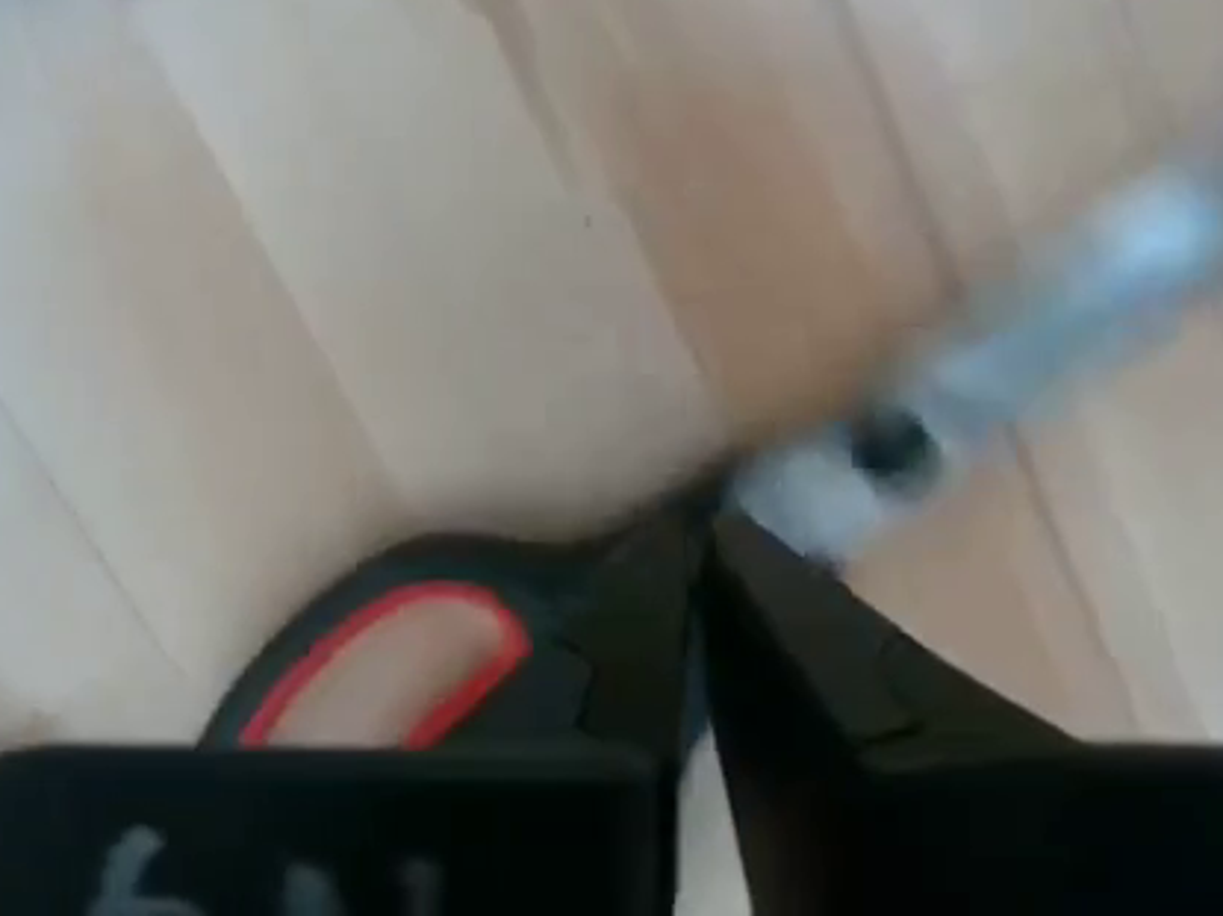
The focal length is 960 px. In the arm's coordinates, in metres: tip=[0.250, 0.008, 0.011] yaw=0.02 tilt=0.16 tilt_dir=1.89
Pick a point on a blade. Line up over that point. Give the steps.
Blade: pixel (1183, 242)
Spot straight below the gripper: (687, 484)
Error right in the image ≈ 0.065 m
Error up in the image ≈ 0.034 m
Image right, in the arm's axes = (cos(yaw), sin(yaw)) = (cos(0.02), sin(0.02)) = (1.000, 0.020)
Image up, in the arm's axes = (-sin(yaw), cos(yaw)) = (-0.020, 1.000)
Move = error right · image right + error up · image up = 0.065 · (1.000, 0.020) + 0.034 · (-0.020, 1.000) = (0.064, 0.035) m
New position = tip + move = (0.250, 0.008) + (0.064, 0.035) = (0.314, 0.043) m
Length of the move = √(0.064² + 0.035²) = 0.073 m
Lined up before moving (within 0.02 m)? 0.073 ≥ 0.02, so no
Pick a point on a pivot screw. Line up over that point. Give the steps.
Pivot screw: pixel (888, 449)
Spot straight below the gripper: (687, 484)
Error right in the image ≈ 0.028 m
Error up in the image ≈ 0.005 m
Image right, in the arm's axes = (cos(yaw), sin(yaw)) = (cos(0.02), sin(0.02)) = (1.000, 0.020)
Image up, in the arm's axes = (-sin(yaw), cos(yaw)) = (-0.020, 1.000)
Move = error right · image right + error up · image up = 0.028 · (1.000, 0.020) + 0.005 · (-0.020, 1.000) = (0.028, 0.006) m
New position = tip + move = (0.250, 0.008) + (0.028, 0.006) = (0.278, 0.014) m
Length of the move = √(0.028² + 0.006²) = 0.029 m
Lined up before moving (within 0.02 m)? 0.029 ≥ 0.02, so no
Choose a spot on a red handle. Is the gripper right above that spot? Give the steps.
Red handle: pixel (372, 667)
Spot straight below the gripper: (687, 484)
Error right in the image ≈ -0.047 m
Error up in the image ≈ -0.029 m
Image right, in the arm's axes = (cos(yaw), sin(yaw)) = (cos(0.02), sin(0.02)) = (1.000, 0.020)
Image up, in the arm's axes = (-sin(yaw), cos(yaw)) = (-0.020, 1.000)
Move = error right · image right + error up · image up = -0.047 · (1.000, 0.020) + (-0.029) · (-0.020, 1.000) = (-0.046, -0.030) m
New position = tip + move = (0.250, 0.008) + (-0.046, -0.030) = (0.204, -0.022) m
Length of the move = √((-0.046)² + (-0.030)²) = 0.055 m
Lined up (within 0.02 m)? 0.055 ≥ 0.02, so no
